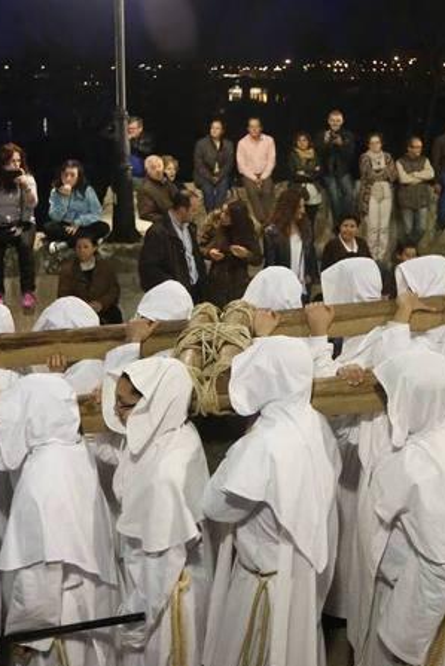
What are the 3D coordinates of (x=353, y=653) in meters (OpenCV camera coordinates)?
(0.79, 1.87, 4.98)

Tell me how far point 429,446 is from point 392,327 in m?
1.65

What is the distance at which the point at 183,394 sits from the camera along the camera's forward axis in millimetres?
3914

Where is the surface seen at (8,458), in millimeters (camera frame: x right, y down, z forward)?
(-1021, 582, 3949)

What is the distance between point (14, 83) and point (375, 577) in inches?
2844

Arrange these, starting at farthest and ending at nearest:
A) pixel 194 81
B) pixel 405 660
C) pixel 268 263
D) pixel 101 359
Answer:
pixel 194 81 > pixel 268 263 > pixel 101 359 > pixel 405 660

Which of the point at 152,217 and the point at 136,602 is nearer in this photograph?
the point at 136,602

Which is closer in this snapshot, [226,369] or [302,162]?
[226,369]

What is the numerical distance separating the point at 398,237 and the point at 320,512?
632 cm

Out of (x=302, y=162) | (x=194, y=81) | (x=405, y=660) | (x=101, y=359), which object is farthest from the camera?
(x=194, y=81)

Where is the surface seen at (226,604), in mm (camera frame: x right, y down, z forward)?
(29, 1297, 4074)

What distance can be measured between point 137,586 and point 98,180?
38.8m

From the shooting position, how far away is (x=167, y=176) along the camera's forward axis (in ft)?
27.3

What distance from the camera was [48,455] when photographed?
153 inches

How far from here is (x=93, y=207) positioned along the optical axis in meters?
8.13

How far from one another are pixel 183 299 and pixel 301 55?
87.4 feet

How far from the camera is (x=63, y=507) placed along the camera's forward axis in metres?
3.81

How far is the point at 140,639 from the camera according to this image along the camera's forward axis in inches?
157

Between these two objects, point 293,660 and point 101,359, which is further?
point 101,359

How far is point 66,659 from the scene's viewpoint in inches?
156

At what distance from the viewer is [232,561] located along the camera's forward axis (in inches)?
161

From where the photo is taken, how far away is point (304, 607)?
4.01 m

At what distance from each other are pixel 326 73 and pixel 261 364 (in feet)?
116
